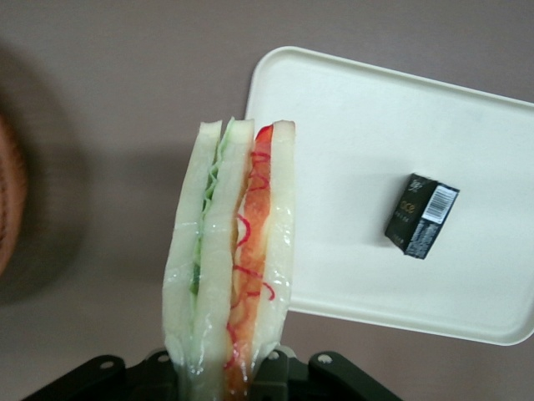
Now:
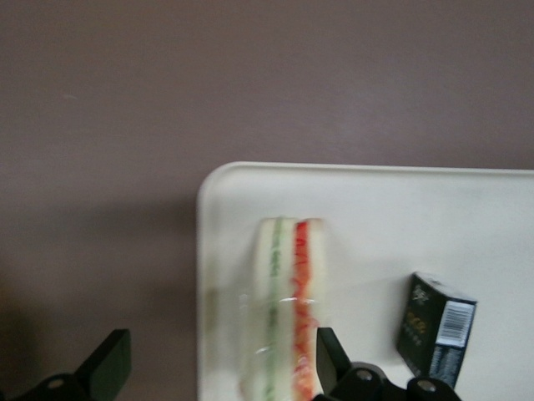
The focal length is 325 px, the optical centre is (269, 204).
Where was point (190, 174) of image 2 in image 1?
[247, 51]
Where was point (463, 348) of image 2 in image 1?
[440, 225]
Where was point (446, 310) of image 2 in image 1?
[435, 192]
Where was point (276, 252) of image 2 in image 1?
moved
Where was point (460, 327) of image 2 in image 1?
[442, 208]
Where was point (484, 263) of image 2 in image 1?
[469, 176]
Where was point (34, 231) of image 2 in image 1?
[102, 76]
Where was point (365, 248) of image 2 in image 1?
[378, 145]
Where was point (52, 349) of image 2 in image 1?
[103, 183]
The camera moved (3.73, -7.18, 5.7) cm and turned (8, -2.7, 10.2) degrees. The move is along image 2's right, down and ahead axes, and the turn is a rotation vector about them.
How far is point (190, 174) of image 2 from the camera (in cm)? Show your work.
In image 1: (247, 51)
Lens distortion: small
With the camera's turn undone = (247, 51) rotated by (-8, 2.7, -10.2) degrees = (242, 108)
Disparity in y = 108 - 174 = -66 px
Pixels from centre = 108 - 204 = -96 px
Depth = (focal length · move down - pixels from centre · move ahead) / disparity = (325 · (-7.18) - (-96) · 5.7) / (-66) = (-2333.5 - (-547.2)) / (-66) = -1786.3 / (-66) = 27.1 cm
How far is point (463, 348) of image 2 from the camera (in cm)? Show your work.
In image 1: (440, 225)
Lens distortion: small
With the camera's turn undone = (440, 225) rotated by (-8, 2.7, -10.2) degrees = (468, 239)
Disparity in y = 239 - 348 = -109 px
Pixels from centre = 239 - 204 = 35 px
Depth = (focal length · move down - pixels from centre · move ahead) / disparity = (325 · (-7.18) - 35 · 5.7) / (-109) = (-2333.5 - 199.5) / (-109) = -2533 / (-109) = 23.2 cm
